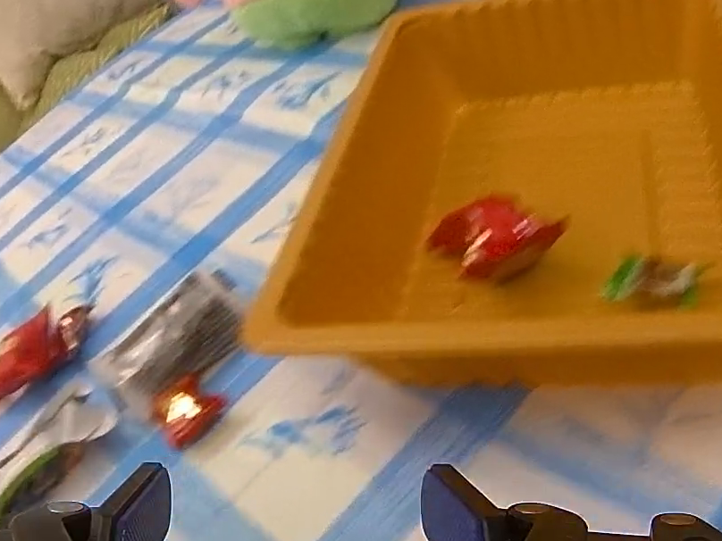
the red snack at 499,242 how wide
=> Probably around 4.2 cm.
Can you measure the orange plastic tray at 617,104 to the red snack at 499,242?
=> I get 16.1 cm.
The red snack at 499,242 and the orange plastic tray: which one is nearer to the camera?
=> It's the red snack.
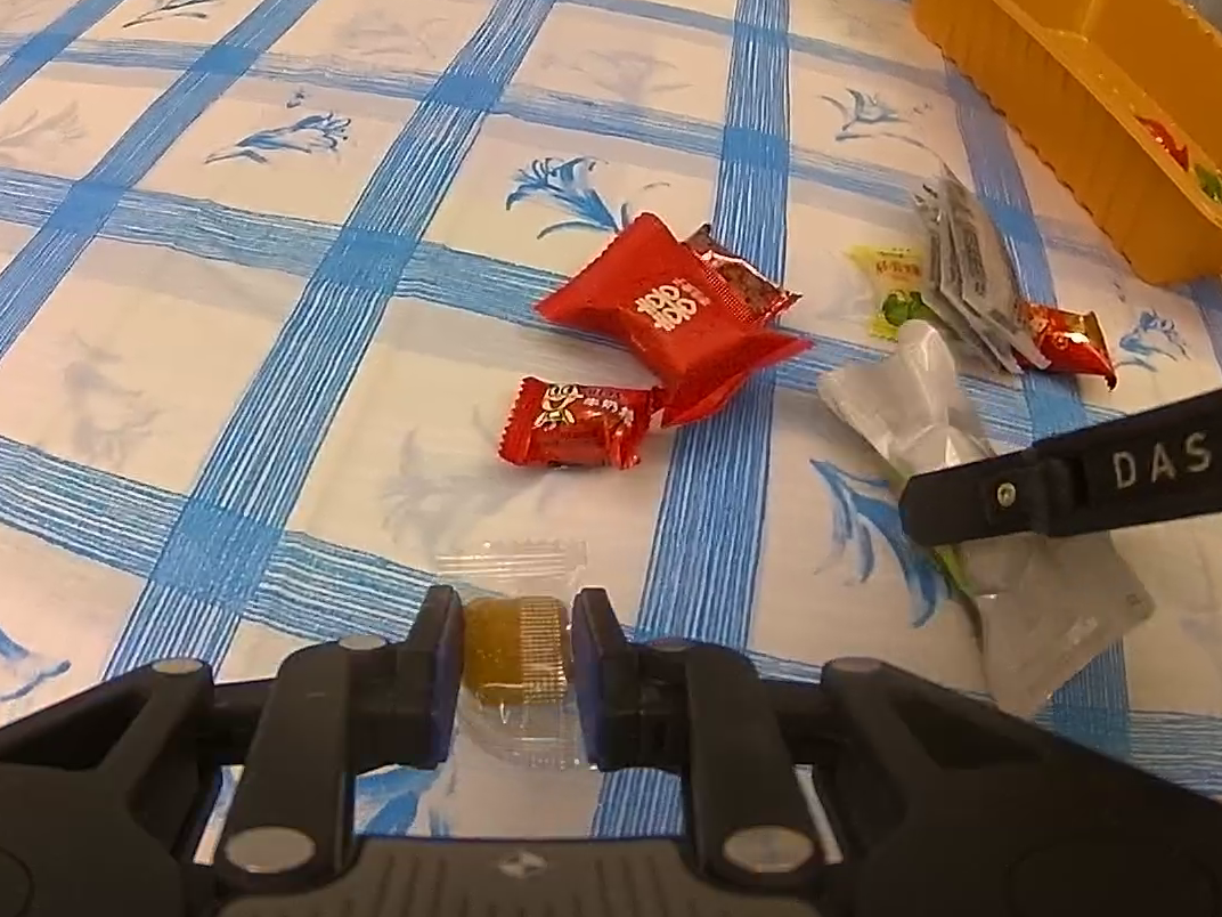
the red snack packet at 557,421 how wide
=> Probably around 2.1 cm.
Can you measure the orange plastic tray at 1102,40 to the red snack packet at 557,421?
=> I get 49.6 cm.
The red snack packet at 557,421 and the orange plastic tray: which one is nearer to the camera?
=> It's the red snack packet.
